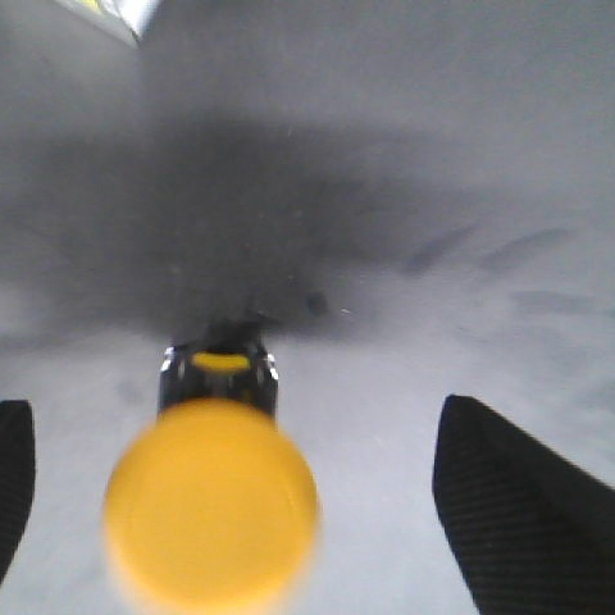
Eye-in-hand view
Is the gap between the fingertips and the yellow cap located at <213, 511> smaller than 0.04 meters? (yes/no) Yes.
